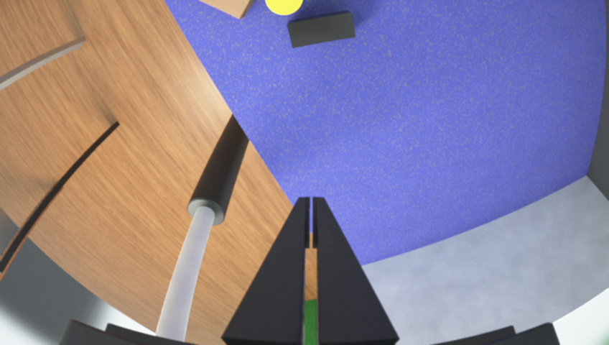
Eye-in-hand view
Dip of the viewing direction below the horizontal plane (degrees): 53
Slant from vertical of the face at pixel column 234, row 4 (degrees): 90
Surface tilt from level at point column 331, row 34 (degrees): 0
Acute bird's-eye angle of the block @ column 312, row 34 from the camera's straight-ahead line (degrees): 77
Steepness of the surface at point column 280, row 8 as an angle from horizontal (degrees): 0
